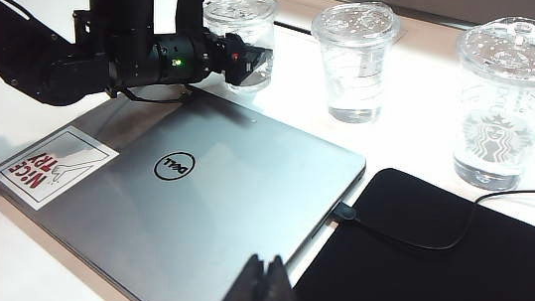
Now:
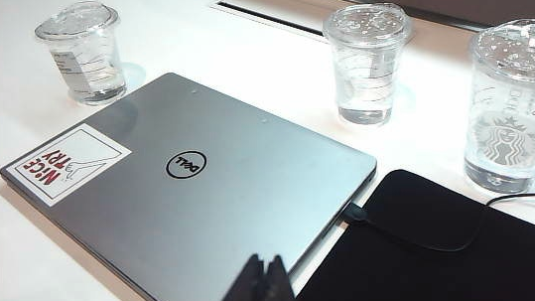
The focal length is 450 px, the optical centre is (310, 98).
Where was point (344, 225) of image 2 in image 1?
[334, 224]
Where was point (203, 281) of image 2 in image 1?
[192, 283]
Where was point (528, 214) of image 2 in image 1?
[517, 211]
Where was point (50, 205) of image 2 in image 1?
[36, 208]
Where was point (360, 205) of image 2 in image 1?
[350, 204]
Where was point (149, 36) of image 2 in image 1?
hidden
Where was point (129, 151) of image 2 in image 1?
[116, 153]
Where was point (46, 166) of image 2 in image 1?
[32, 169]
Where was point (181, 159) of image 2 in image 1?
[169, 160]
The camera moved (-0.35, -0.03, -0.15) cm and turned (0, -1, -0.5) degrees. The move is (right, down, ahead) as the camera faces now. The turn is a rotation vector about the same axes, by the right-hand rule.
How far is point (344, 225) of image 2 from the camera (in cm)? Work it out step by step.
In image 1: (334, 224)
Lens distortion: small
Corrected for the turn = (334, 224) rotated by (0, 1, 0.5) degrees = (341, 224)
Disparity in x = 341 - 344 = -3 px, too small to triangulate
Depth by eye ≈ 41.8 cm
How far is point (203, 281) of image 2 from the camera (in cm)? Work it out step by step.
In image 1: (192, 283)
Lens distortion: small
Corrected for the turn = (192, 283) rotated by (0, 1, 0.5) degrees = (199, 281)
Disparity in x = 199 - 203 = -4 px, too small to triangulate
Depth by eye ≈ 35.7 cm
